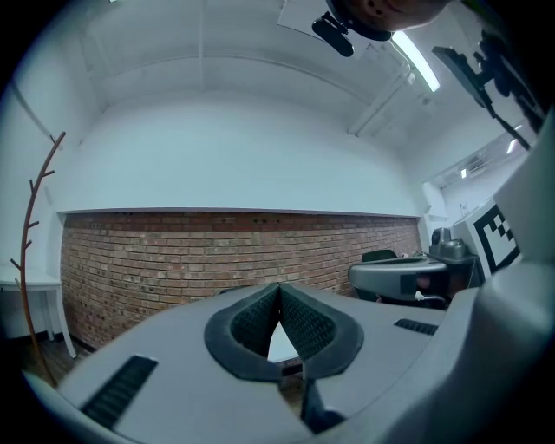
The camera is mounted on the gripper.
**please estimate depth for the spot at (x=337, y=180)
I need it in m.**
approximately 1.293 metres

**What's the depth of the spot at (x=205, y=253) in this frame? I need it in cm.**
approximately 87.5 centimetres

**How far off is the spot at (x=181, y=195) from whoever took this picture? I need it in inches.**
approximately 31.7 inches

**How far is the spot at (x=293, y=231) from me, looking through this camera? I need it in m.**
approximately 1.121 metres

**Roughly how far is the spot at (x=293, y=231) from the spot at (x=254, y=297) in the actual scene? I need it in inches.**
approximately 41.4 inches

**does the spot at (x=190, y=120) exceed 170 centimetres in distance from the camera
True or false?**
false

